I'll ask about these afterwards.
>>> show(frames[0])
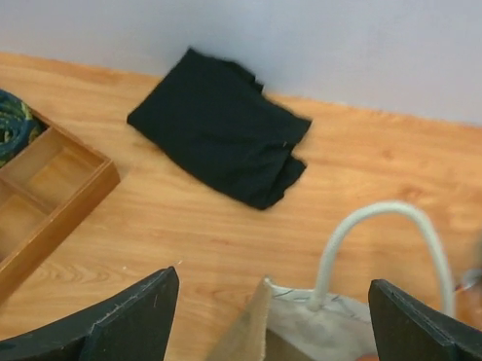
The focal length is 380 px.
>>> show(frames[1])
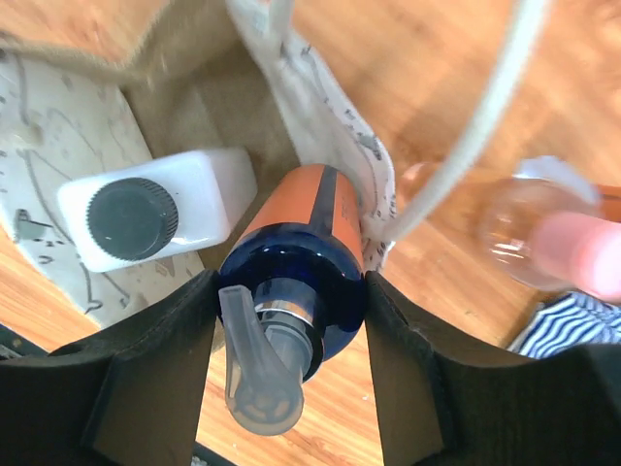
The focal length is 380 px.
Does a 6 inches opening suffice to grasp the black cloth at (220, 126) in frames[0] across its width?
No.
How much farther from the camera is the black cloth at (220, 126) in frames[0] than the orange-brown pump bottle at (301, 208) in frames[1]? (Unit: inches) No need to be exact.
13 inches.
